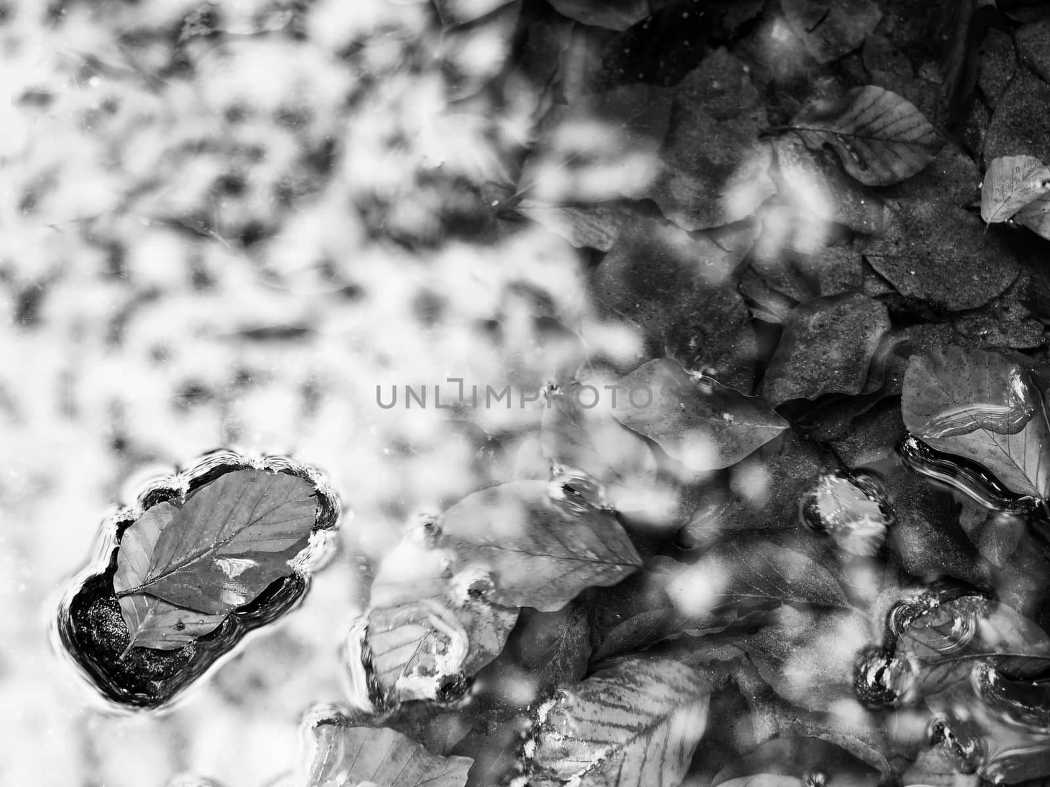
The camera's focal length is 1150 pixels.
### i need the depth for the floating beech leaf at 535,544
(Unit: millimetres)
Around 372 millimetres.

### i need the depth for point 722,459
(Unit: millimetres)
Around 384 millimetres.

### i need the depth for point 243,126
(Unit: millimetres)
Around 413 millimetres.

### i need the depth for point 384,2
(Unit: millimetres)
Around 431 millimetres.

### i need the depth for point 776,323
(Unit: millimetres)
Around 404 millimetres.

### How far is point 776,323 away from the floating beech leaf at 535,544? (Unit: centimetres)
Roughly 12 centimetres.

